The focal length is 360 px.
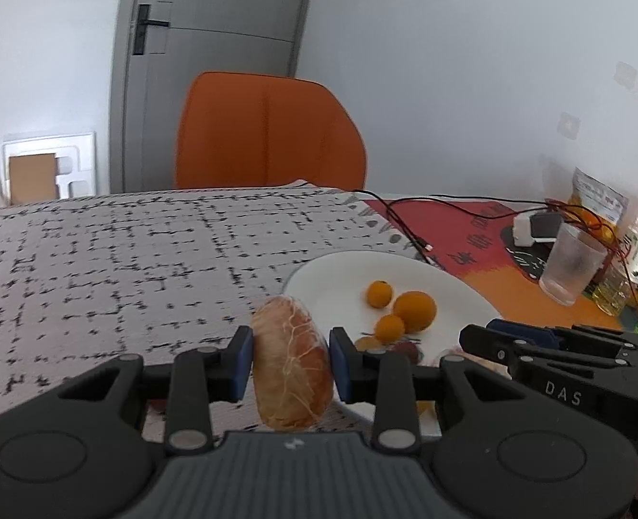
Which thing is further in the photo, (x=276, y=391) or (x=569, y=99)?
(x=569, y=99)

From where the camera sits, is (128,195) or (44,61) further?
(44,61)

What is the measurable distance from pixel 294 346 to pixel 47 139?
165.4 cm

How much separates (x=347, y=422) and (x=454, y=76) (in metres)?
1.005

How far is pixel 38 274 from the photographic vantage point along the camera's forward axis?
256 millimetres

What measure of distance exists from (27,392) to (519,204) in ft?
3.124

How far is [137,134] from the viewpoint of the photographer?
140.2cm

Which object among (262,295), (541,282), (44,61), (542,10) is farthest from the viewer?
(44,61)

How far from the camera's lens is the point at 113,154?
4.552ft

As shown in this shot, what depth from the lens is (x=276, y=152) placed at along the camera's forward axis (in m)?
0.799

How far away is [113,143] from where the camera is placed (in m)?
1.361

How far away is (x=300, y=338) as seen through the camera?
135 mm

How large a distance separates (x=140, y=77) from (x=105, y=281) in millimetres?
1413

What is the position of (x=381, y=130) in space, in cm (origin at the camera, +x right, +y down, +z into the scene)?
(22.6, -45.9, 120.2)

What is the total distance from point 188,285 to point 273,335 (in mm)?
189

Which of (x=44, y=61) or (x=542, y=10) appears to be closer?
(x=542, y=10)

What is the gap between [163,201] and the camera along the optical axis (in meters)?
0.432

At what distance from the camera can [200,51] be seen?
1.343 meters

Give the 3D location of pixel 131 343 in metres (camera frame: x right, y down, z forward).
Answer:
(-0.136, 0.063, 0.230)

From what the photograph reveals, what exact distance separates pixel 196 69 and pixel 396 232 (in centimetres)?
139.5

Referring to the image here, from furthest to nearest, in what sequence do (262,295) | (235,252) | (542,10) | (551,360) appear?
(542,10) → (235,252) → (262,295) → (551,360)

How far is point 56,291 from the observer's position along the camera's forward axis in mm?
246

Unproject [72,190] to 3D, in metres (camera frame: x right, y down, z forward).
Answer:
(-1.129, -0.312, 1.334)
